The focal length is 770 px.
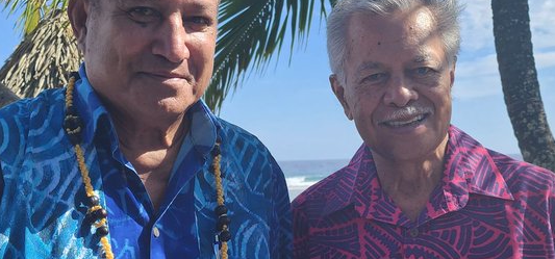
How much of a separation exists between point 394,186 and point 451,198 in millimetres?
187

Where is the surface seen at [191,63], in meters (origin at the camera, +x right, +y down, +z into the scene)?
(-0.20, -0.15, 1.79)

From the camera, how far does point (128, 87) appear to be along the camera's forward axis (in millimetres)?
1745

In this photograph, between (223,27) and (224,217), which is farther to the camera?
(223,27)

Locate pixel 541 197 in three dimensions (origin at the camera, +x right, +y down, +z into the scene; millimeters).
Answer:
(727, 186, 2108)

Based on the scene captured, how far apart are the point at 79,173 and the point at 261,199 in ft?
1.70

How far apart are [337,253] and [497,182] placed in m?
0.49

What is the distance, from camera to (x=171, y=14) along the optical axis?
173cm

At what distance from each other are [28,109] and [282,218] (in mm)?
735

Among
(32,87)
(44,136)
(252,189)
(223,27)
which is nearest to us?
(44,136)

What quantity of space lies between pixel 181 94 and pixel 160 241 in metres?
0.34

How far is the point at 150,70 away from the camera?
1737 mm

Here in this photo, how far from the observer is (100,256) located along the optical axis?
161cm

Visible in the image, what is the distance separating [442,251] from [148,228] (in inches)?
32.9

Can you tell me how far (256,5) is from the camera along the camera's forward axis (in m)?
6.64

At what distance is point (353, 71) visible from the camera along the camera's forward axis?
223 centimetres

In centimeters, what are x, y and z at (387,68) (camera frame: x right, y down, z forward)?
(31, -17, 216)

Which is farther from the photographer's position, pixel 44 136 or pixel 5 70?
pixel 5 70

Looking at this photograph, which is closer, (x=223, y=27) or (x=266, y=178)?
(x=266, y=178)

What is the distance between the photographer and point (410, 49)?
2.15 meters

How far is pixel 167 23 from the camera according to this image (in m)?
1.73

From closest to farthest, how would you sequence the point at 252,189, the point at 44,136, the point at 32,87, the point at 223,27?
the point at 44,136 < the point at 252,189 < the point at 223,27 < the point at 32,87

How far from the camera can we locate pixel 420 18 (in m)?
2.19
